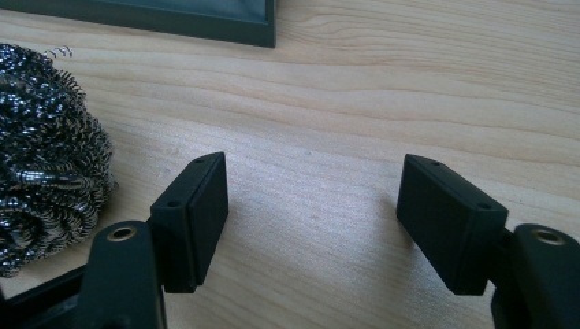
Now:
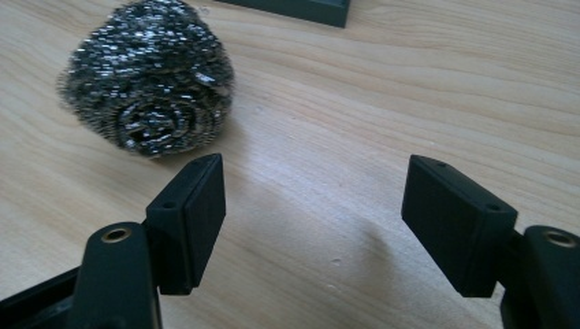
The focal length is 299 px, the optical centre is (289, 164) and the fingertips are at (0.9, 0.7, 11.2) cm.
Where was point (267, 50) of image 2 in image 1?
[179, 85]
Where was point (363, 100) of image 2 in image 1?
[298, 144]
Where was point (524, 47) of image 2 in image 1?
[484, 53]
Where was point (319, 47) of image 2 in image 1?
[244, 76]
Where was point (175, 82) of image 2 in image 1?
out of view
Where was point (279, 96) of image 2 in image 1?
[191, 148]
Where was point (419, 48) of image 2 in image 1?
[365, 66]
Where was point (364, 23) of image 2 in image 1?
[298, 40]
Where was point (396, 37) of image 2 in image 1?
[336, 54]
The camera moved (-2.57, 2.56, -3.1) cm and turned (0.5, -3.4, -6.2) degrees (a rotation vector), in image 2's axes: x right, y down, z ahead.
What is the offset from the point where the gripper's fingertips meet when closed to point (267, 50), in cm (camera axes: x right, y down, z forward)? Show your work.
Match in image 1: (179, 85)
Lens distortion: small
With the camera's turn undone = (179, 85) rotated by (-0.5, 3.4, 6.2) degrees = (208, 79)
Parallax in x = 208 − 267 = -59 px
Pixels from centre = 208 − 289 = -81 px
Depth = (focal length × move right − pixels from centre × move ahead) / parallax = (299 × (-2.57) − (-81) × (-3.1)) / (-59) = (-768.43 − 251.1) / (-59) = -1019.53 / (-59) = 17.3 cm
Right of the camera = (x − centre x) × depth / focal length = (267 − 289) × 17.3 / 299 = -1.3 cm
Down from the camera = (y − centre y) × depth / focal length = (50 − 164) × 17.3 / 299 = -6.6 cm
From the fingertips = (right, down, depth) − fingertips = (-1.3, -6.6, 17.3) − (0.9, 0.7, 11.2) = (-2.2, -7.3, 6.1) cm
If I closed now, would that point be between the fingertips? no
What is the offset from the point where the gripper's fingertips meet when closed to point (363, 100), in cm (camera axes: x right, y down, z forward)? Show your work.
Match in image 1: (298, 144)
Lens distortion: small
With the camera's turn undone = (298, 144) rotated by (-0.5, 3.4, 6.2) degrees = (318, 149)
Parallax in y = 149 − 100 = 49 px
Pixels from centre = 149 − 164 = -15 px
Depth = (focal length × move down − pixels from centre × move ahead) / parallax = (299 × 2.56 − (-15) × (-3.1)) / 49 = (765.44 − 46.5) / 49 = 718.94 / 49 = 14.7 cm
Right of the camera = (x − centre x) × depth / focal length = (363 − 289) × 14.7 / 299 = 3.6 cm
Down from the camera = (y − centre y) × depth / focal length = (100 − 164) × 14.7 / 299 = -3.1 cm
From the fingertips = (right, down, depth) − fingertips = (3.6, -3.1, 14.7) − (0.9, 0.7, 11.2) = (2.7, -3.8, 3.5) cm
If I closed now, would that point be between the fingertips? no
